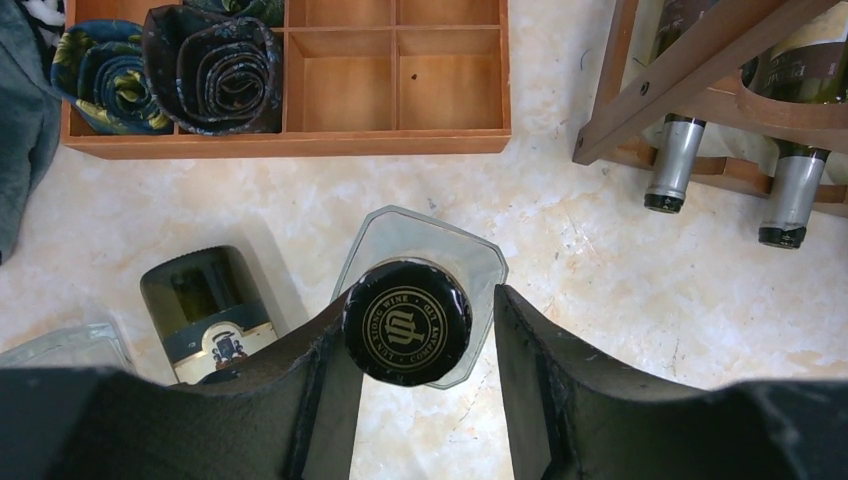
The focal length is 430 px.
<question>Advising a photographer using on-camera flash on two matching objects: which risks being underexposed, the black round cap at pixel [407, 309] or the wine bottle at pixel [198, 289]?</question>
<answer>the wine bottle</answer>
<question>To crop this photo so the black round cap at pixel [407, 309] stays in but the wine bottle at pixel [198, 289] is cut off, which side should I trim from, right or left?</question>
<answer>left</answer>
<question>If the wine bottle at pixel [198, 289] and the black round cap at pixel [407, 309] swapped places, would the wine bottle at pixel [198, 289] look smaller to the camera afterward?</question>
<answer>no</answer>
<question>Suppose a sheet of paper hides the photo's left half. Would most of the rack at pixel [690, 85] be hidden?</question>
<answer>no</answer>
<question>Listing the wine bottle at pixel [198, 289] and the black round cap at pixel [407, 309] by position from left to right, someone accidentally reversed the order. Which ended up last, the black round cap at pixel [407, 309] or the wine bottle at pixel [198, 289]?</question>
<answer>the wine bottle</answer>
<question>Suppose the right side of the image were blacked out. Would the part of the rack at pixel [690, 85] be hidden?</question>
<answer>yes</answer>
